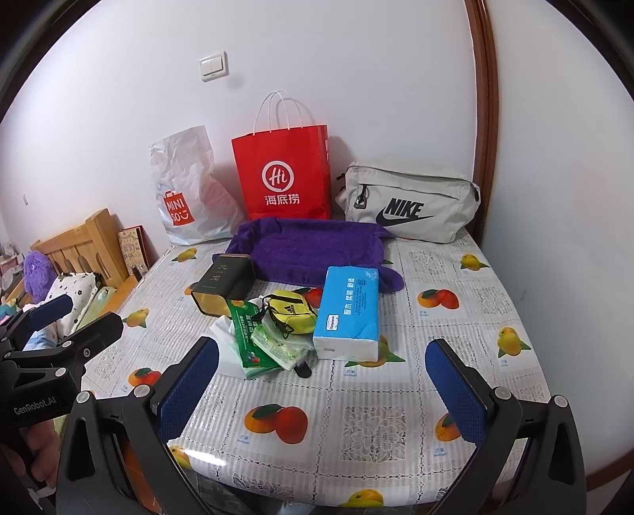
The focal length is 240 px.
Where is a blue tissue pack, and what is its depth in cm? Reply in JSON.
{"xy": [346, 328], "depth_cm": 31.7}
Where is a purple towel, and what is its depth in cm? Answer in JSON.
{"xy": [291, 251], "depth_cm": 57.4}
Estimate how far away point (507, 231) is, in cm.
55.0
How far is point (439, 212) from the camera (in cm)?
53.4
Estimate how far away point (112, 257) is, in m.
0.784
